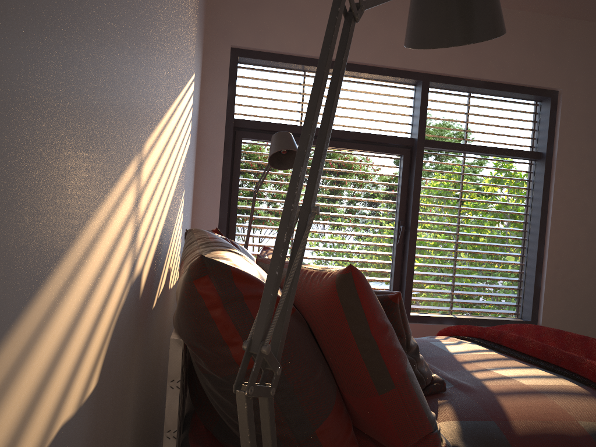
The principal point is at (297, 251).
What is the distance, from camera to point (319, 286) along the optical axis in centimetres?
128

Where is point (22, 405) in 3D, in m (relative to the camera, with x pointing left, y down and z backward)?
(0.25, 0.14, -0.47)

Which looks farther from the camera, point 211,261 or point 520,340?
point 520,340

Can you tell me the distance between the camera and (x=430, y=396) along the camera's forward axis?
1749 mm

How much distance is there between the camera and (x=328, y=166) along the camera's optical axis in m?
4.02

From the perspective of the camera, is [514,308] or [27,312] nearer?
[27,312]

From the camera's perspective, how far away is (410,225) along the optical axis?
4.01 m

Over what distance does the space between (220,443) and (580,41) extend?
14.1 ft

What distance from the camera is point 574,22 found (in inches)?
162

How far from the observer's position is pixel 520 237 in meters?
4.30

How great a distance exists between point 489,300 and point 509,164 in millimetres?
1134

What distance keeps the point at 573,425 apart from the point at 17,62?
5.61 feet

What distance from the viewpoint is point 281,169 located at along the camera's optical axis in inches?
117

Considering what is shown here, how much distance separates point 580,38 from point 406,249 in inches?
86.5

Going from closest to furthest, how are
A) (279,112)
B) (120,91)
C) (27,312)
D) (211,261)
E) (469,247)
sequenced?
1. (27,312)
2. (120,91)
3. (211,261)
4. (279,112)
5. (469,247)

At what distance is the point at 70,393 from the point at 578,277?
4405 millimetres

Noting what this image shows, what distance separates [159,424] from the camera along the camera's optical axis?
2.08 meters

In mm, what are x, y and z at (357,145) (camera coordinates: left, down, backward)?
(-458, -822, -3996)

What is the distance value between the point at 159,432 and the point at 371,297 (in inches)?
51.2

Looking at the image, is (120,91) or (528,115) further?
(528,115)

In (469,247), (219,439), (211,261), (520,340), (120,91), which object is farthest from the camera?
(469,247)

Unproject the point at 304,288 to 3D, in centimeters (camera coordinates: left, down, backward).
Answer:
(-2, 10, -137)

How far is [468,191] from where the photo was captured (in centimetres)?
421
